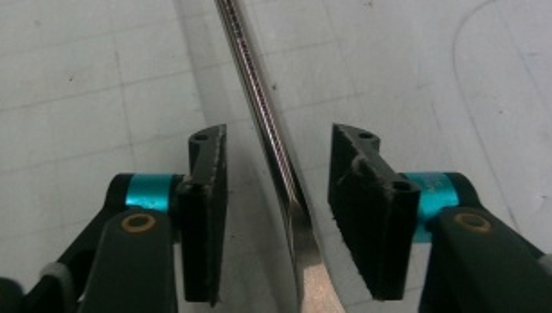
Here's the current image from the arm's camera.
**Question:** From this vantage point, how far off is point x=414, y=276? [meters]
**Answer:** about 0.102 meters

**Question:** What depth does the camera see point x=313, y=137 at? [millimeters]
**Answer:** about 116 millimeters

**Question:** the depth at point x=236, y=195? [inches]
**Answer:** about 4.3 inches

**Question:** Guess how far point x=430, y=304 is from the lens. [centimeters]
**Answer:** about 7.2 centimeters

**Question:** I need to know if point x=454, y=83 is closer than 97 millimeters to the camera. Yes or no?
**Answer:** no

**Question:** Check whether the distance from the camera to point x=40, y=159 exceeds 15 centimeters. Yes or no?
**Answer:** no

